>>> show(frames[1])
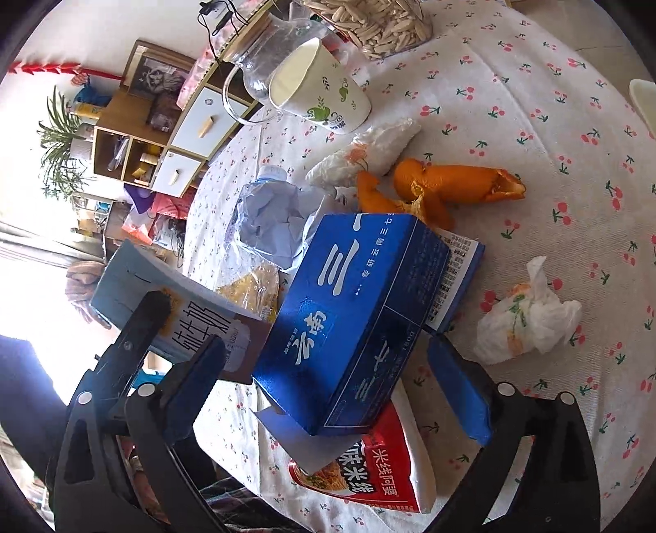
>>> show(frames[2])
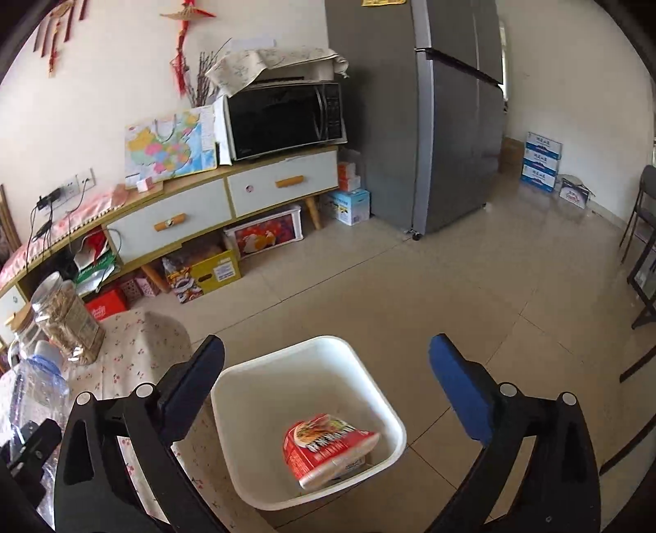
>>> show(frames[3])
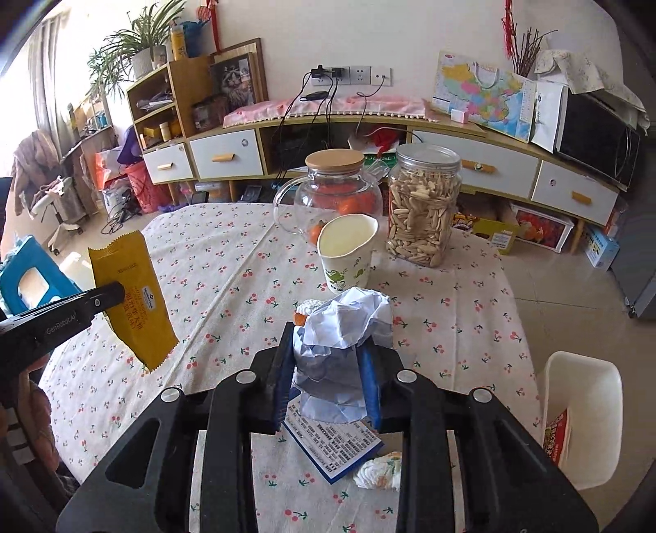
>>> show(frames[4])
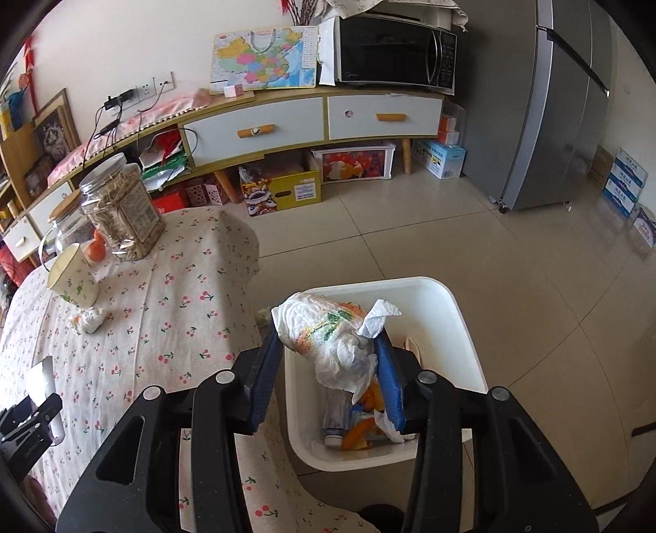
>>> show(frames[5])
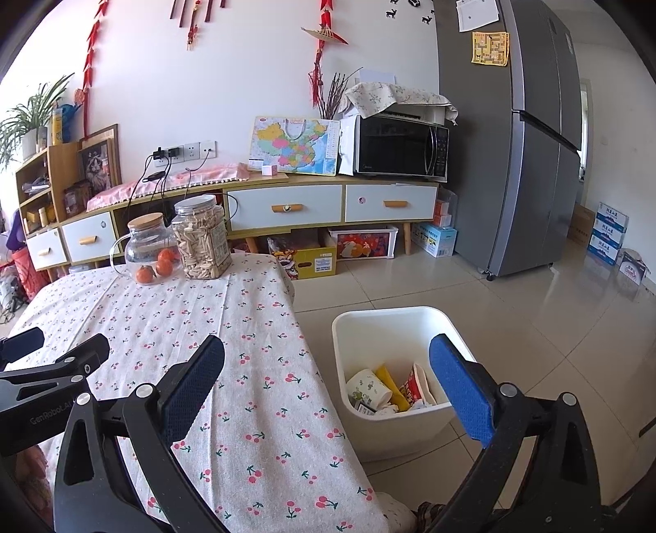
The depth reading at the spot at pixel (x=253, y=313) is 0.379 metres.
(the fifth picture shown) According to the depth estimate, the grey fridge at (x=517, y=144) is 0.750 metres from the camera.
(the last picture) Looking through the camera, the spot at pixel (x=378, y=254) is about 1.256 metres away.
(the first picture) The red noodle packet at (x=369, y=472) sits 0.101 metres from the camera.
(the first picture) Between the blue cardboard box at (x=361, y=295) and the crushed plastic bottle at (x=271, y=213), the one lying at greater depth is the crushed plastic bottle.
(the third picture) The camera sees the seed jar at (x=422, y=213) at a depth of 0.302 metres.
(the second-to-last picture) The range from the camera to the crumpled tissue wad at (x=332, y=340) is 0.102 metres.
